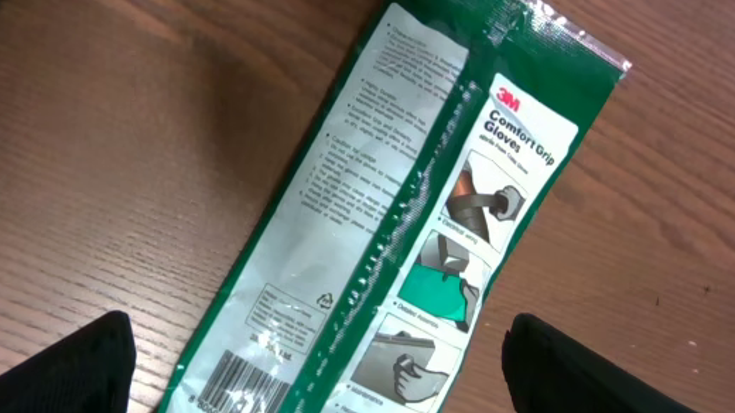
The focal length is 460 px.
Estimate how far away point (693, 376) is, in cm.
29.0
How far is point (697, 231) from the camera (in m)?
0.29
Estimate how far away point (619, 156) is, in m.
0.28
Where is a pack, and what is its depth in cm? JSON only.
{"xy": [427, 204], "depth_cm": 23.4}
